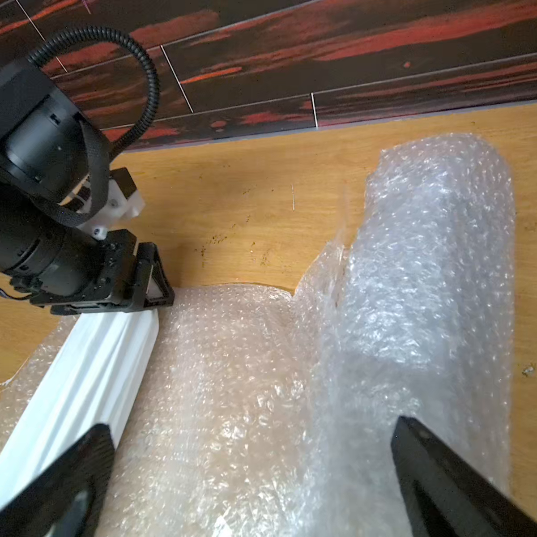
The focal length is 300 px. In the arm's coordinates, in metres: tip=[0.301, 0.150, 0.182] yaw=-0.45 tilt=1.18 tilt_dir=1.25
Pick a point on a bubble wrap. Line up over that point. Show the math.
Bubble wrap: at (226, 442)
Going straight down, the gripper lands at: (316, 496)
Error right in the picture ~ -0.072 m
Error up in the picture ~ 0.035 m
Picture right, in the arm's axes = (cos(yaw), sin(yaw)) = (cos(-0.45), sin(-0.45)) = (0.900, -0.435)
Picture up, in the arm's axes = (-sin(yaw), cos(yaw)) = (0.435, 0.900)
Move = error right * picture right + error up * picture up = -0.072 * (0.900, -0.435) + 0.035 * (0.435, 0.900) = (-0.050, 0.063) m
Target = tip + move = (0.301, 0.150) + (-0.050, 0.063) = (0.251, 0.213) m
Length of the move = sqrt((-0.050)**2 + 0.063**2) = 0.080 m
Already lined up (within 0.02 m)? 0.080 >= 0.02, so no
